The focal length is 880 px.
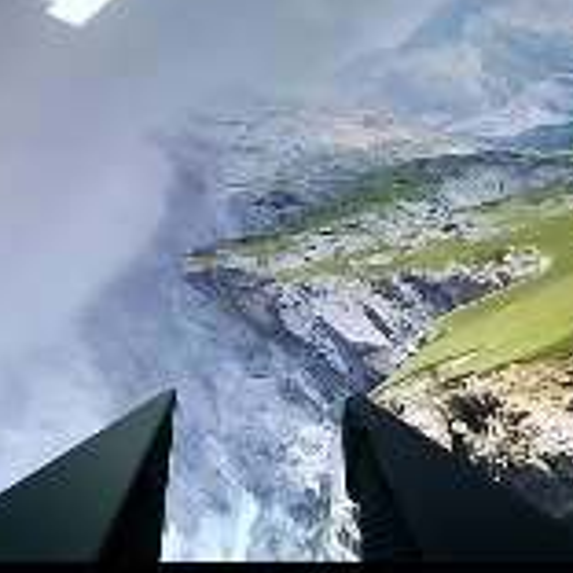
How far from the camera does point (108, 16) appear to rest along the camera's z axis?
0.77 metres

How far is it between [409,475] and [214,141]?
1.908 feet

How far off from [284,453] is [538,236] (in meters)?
0.23

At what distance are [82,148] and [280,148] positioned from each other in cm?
15.9

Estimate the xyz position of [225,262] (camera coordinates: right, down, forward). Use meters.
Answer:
(-0.044, -0.017, 0.635)

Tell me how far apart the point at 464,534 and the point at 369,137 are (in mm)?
582

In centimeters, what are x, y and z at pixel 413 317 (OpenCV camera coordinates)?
(8.5, 2.1, 59.9)

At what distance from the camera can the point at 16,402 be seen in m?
0.59

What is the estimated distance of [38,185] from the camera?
681mm

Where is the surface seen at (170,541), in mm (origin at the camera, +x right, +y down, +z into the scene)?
(-70, 155, 536)

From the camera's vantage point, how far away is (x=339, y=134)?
68.4 cm

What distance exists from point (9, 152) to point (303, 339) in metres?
0.29

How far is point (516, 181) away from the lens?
643 millimetres

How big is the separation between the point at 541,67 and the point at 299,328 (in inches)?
11.36

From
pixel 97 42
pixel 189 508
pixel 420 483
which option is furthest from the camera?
pixel 97 42

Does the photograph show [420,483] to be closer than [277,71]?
Yes

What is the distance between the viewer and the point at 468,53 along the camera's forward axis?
0.71 meters

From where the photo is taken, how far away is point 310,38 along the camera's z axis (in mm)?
735

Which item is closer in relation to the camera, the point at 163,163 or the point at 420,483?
the point at 420,483

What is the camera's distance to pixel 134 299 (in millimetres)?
624

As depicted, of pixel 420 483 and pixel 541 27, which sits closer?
pixel 420 483

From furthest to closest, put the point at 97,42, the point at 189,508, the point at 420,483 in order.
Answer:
the point at 97,42
the point at 189,508
the point at 420,483

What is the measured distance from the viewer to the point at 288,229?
64.5cm
